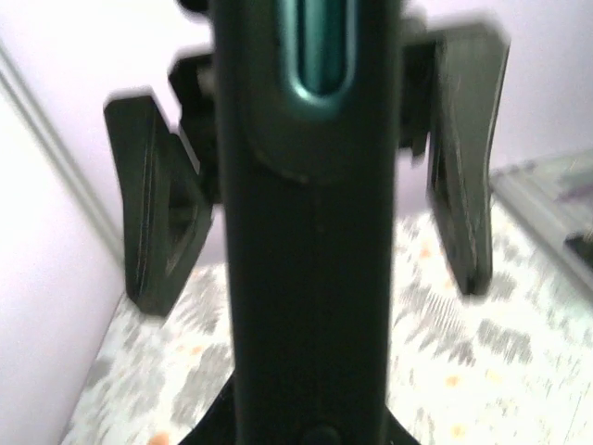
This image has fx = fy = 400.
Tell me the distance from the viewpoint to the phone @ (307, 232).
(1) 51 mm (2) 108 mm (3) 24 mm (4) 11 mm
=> (1) 51 mm
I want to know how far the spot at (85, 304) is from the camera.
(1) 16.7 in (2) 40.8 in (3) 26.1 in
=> (3) 26.1 in
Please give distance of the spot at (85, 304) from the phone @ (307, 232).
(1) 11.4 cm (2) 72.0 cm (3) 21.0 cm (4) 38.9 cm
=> (2) 72.0 cm
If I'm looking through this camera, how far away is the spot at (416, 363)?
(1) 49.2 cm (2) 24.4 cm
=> (1) 49.2 cm
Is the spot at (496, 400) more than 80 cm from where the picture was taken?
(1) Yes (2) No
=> (2) No
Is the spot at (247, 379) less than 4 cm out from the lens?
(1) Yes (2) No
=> (2) No
